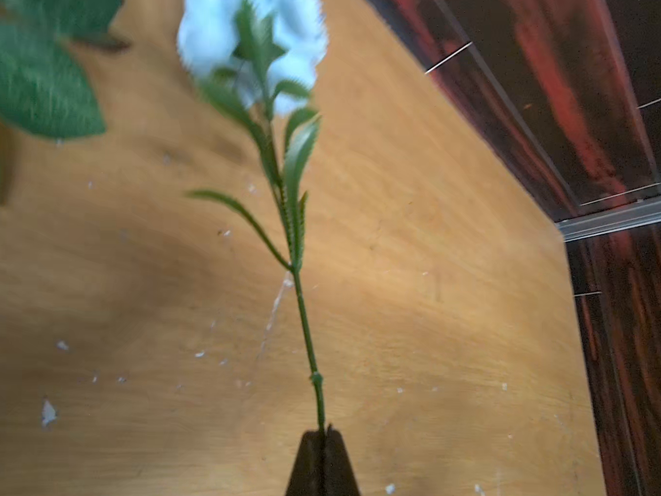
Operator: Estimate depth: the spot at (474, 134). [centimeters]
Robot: 46 cm
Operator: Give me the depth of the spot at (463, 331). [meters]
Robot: 0.32 m
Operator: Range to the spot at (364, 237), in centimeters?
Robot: 25 cm
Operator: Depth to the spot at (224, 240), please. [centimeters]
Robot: 16 cm
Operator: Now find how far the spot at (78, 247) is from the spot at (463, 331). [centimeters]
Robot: 31 cm
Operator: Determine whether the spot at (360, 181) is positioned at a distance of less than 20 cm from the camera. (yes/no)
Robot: No
